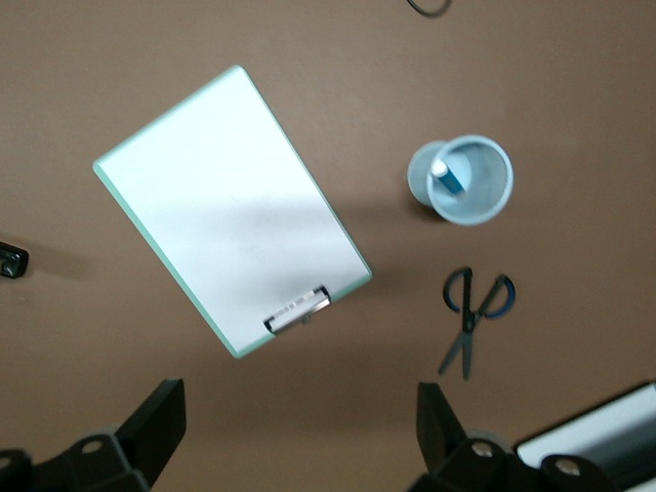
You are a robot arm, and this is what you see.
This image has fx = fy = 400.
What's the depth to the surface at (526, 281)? About 53.5 cm from the camera.
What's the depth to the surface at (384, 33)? About 46.4 cm from the camera.
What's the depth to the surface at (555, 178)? About 50.6 cm from the camera.
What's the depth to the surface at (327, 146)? About 48.9 cm from the camera.
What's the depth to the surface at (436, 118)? About 48.6 cm from the camera.
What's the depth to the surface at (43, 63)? About 45.8 cm from the camera.
